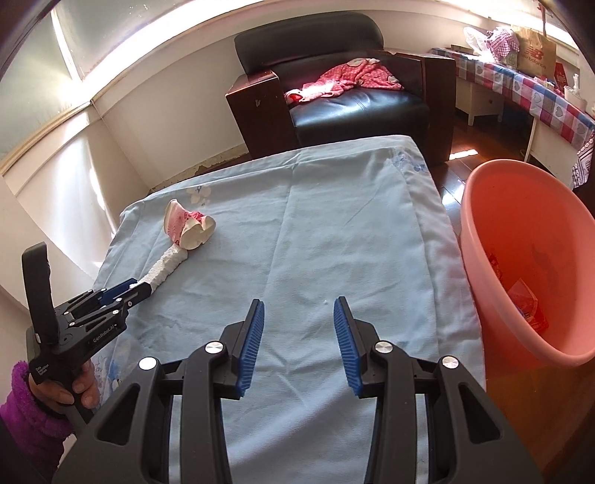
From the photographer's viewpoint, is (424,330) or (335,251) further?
(335,251)

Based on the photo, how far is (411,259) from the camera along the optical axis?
17.4 cm

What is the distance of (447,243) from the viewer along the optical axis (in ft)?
0.543

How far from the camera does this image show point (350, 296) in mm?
176

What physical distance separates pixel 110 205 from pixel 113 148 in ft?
1.461

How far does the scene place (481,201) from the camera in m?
0.177

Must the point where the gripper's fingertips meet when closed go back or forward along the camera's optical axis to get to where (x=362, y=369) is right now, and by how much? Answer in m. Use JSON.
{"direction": "back", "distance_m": 0.060}

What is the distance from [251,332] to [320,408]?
8.9cm

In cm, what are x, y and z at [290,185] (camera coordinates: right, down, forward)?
(-1.0, -7.5, 28.1)

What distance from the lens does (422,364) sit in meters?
0.070

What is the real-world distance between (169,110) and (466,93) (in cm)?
198.2

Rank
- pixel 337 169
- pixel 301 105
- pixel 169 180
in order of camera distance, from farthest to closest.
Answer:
pixel 169 180 → pixel 301 105 → pixel 337 169

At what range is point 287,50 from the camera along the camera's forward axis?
86.3 cm

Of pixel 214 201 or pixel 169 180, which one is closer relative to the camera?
pixel 214 201

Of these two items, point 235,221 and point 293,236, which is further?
point 235,221

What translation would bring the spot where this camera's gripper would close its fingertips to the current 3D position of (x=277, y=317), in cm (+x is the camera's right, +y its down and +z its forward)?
(-1.8, 2.2, 5.3)

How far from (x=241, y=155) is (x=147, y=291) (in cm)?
144.8

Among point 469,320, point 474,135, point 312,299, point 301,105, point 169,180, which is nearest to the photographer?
point 469,320

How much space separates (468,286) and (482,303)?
0.070ft

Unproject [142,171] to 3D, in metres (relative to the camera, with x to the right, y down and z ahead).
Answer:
(-1.184, -0.565, 1.376)

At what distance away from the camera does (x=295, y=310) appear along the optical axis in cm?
18.1

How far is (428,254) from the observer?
164mm

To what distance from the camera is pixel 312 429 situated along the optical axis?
0.387ft

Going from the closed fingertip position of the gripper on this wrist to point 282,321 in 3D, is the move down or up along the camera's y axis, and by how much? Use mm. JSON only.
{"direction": "down", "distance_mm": 25}

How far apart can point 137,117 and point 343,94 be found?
4.238 feet

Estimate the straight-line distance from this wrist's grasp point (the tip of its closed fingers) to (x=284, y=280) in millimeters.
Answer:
74

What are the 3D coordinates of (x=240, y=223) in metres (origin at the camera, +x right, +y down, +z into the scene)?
(-0.069, -0.026, 0.265)
